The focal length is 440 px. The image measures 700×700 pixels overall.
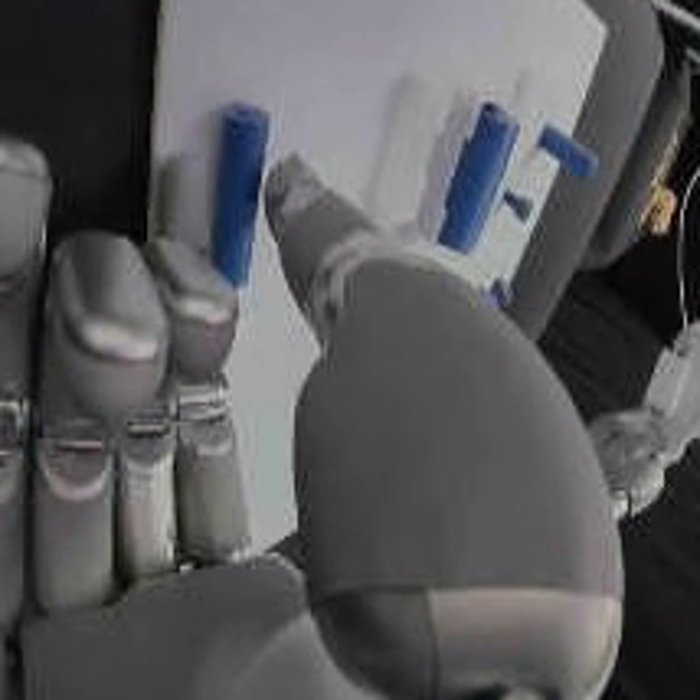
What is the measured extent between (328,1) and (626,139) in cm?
66.8

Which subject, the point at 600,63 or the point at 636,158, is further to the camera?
the point at 636,158

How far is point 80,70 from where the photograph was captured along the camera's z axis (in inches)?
3.63

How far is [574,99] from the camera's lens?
34.3 centimetres

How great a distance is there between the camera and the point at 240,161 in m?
0.125

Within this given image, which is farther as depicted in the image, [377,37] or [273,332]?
[273,332]

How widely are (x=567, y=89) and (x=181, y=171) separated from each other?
32.8 centimetres

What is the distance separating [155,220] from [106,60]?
46mm

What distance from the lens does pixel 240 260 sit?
0.475 ft

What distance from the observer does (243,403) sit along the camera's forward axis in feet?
0.707

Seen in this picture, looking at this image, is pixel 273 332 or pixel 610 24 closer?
pixel 273 332

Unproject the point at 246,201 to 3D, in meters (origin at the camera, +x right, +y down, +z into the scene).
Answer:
(-0.032, -0.038, 0.133)

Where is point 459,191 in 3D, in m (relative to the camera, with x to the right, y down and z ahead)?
(0.059, -0.064, 0.222)

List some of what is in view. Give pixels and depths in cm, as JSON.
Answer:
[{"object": "blue peg", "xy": [240, 188], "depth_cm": 13.0}]

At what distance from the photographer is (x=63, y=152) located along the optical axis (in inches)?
3.97

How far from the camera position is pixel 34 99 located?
0.286 feet

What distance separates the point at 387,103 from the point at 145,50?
10.9 centimetres

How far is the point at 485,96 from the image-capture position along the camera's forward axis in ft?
0.766
